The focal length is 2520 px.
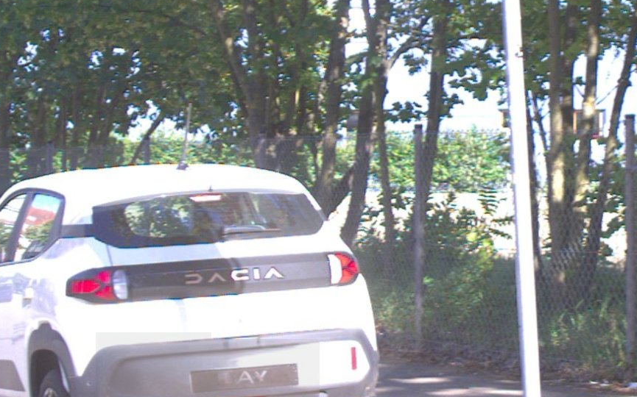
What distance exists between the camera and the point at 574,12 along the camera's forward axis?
1930 cm

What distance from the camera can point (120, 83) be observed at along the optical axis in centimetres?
2680

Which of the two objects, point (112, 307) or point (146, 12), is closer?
point (112, 307)

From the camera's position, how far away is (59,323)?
466 inches

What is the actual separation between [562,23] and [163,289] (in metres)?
8.61

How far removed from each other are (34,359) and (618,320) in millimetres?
6266

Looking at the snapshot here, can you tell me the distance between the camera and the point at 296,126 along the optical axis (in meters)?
22.5

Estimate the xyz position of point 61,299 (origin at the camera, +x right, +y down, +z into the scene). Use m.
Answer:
(-1.20, 0.47, 11.81)

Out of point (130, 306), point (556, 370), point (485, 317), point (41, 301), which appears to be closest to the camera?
point (130, 306)

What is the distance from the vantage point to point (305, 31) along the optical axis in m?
22.0

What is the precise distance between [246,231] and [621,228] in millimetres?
5988

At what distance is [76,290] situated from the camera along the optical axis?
38.1ft

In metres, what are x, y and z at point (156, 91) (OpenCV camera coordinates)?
(-1.79, -1.18, 27.93)

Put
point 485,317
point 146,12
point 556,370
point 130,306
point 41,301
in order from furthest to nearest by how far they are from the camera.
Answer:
point 146,12
point 485,317
point 556,370
point 41,301
point 130,306

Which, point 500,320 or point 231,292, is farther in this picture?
point 500,320

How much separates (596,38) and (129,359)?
8382 mm

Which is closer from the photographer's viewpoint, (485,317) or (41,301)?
(41,301)

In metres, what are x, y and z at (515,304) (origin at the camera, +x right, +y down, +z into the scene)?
(1.43, 0.77, 18.32)

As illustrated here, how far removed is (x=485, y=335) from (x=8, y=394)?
511 cm

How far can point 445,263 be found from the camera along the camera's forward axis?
801 inches

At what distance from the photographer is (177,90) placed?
2875 cm

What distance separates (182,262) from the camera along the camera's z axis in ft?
37.6

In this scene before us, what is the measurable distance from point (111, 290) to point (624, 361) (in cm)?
481
